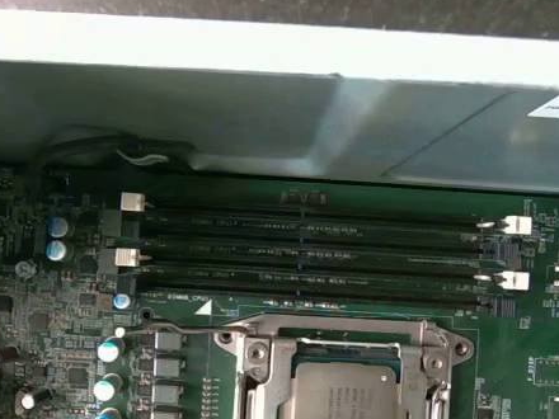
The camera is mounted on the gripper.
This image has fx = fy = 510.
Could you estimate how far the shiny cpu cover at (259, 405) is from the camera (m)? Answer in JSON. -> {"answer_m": 0.188}
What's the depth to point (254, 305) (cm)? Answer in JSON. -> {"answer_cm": 19.8}
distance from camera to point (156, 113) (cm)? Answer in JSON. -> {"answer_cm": 14.0}
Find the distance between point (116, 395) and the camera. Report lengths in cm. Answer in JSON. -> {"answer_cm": 19.4}
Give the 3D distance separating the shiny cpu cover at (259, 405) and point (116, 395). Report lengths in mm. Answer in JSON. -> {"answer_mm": 58}
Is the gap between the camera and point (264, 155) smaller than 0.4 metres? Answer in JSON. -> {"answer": true}
